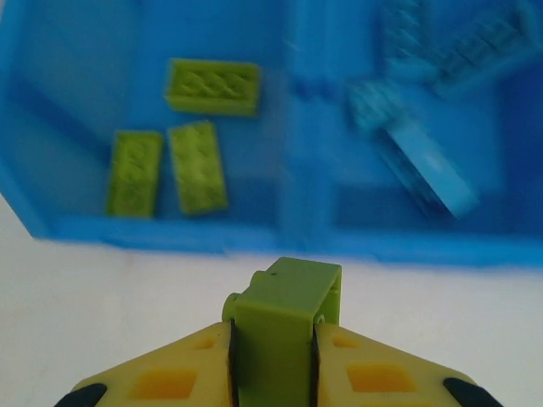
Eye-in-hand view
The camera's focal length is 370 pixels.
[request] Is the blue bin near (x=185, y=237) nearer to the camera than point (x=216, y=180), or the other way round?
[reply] I'd say the blue bin near (x=185, y=237).
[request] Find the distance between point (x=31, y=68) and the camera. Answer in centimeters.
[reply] Roughly 18.1 cm from the viewpoint.
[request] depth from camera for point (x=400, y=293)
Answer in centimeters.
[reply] It's roughly 24.1 cm from the lens.
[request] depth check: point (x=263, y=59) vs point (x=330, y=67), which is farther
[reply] Point (x=263, y=59) is more distant.
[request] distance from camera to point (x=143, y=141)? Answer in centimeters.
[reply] 25.8 cm or so.
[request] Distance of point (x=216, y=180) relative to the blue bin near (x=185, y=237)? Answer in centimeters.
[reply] About 6.0 cm apart.
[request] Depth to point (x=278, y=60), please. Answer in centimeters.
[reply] Looks like 28.1 cm.
